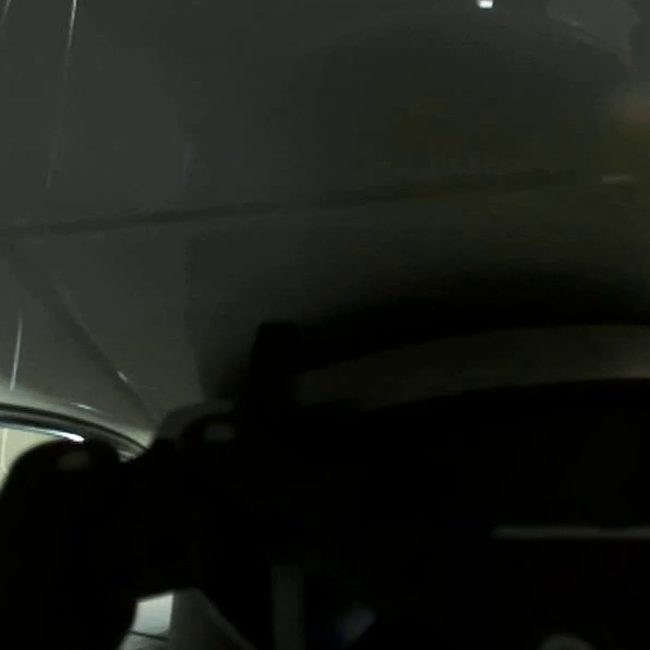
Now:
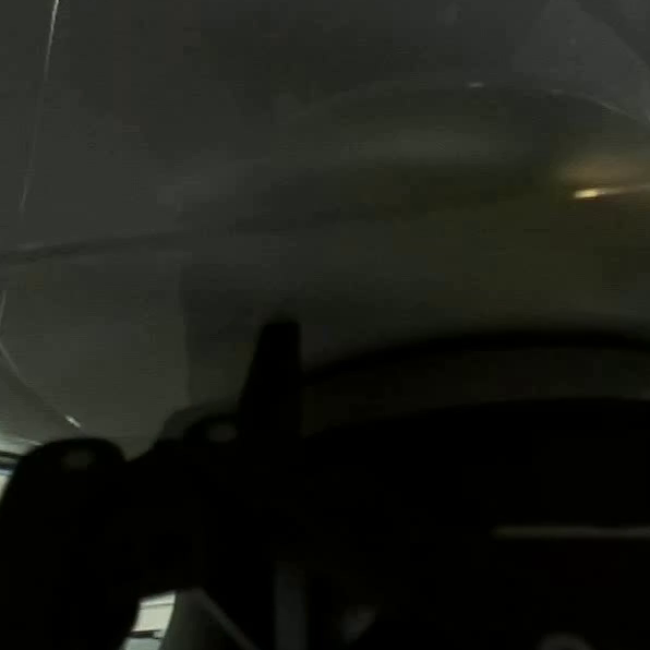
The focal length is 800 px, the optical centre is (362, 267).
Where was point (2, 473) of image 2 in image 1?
[47, 437]
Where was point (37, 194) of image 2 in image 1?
[142, 164]
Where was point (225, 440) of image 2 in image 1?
on the gripper
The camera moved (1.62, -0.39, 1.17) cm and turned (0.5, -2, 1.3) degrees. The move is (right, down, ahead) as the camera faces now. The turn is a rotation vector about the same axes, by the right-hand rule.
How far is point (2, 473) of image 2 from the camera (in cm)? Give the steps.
Match in image 1: (47, 437)
Lens distortion: small
Without the rotation = (47, 437) rotated by (-0.5, 2, -1.3) degrees = (82, 449)
Disparity in x = 82 - 2 = 80 px
Pixels from centre = 82 - 362 = -280 px
Depth = (focal length * move right - pixels from centre * move ahead) / disparity = (800 * 1.62 - (-280) * 1.17) / 80 = (1296 - (-327.6)) / 80 = 1623.6 / 80 = 20.3 cm
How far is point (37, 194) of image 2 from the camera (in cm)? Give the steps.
Match in image 1: (142, 164)
Lens distortion: small
Without the rotation = (142, 164) rotated by (-0.5, 2, -1.3) degrees = (170, 177)
Disparity in x = 170 - 37 = 133 px
Pixels from centre = 170 - 362 = -192 px
Depth = (focal length * move right - pixels from centre * move ahead) / disparity = (800 * 1.62 - (-192) * 1.17) / 133 = (1296 - (-224.64)) / 133 = 1520.64 / 133 = 11.4 cm
